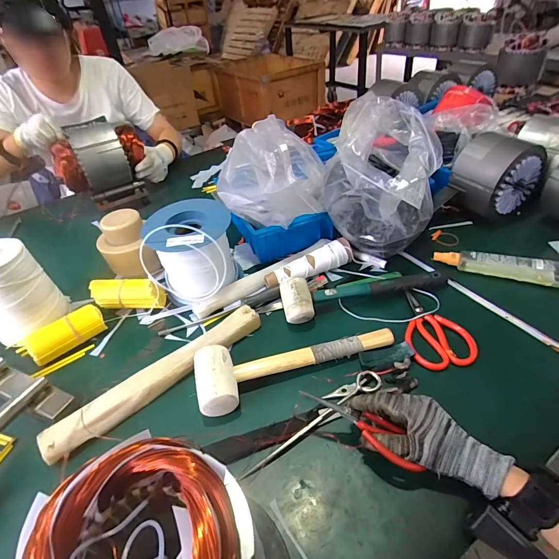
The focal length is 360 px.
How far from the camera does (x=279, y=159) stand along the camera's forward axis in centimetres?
58.9

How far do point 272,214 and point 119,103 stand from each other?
0.758 m

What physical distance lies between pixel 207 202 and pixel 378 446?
0.461 metres

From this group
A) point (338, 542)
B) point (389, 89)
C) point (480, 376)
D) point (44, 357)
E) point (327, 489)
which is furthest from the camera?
point (389, 89)

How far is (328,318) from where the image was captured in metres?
0.597

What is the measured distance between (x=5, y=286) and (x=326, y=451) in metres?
0.519

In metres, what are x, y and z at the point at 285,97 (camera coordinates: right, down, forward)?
(0.041, -1.256, 2.484)

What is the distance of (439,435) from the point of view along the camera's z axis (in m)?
0.390

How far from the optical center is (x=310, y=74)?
2473mm

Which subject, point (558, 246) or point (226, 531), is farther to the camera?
point (558, 246)

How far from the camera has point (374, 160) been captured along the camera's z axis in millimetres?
671

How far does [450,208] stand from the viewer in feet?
2.620

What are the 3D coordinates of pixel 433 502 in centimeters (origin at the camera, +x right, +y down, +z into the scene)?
(16.9, 24.5, 39.4)

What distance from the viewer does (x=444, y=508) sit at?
38.9 centimetres

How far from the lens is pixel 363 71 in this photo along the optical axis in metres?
2.493

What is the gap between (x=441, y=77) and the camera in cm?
102.4

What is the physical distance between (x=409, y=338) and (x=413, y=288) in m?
0.102

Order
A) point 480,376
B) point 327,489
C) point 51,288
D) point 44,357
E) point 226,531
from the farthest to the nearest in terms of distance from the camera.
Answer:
1. point 51,288
2. point 44,357
3. point 480,376
4. point 327,489
5. point 226,531

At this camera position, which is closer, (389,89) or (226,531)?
(226,531)

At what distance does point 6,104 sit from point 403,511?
1.342 metres

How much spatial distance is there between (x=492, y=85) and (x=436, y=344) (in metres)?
0.989

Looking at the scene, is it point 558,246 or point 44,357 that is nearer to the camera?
point 44,357

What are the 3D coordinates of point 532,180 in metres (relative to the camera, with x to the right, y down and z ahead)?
(0.491, -0.192, 0.698)
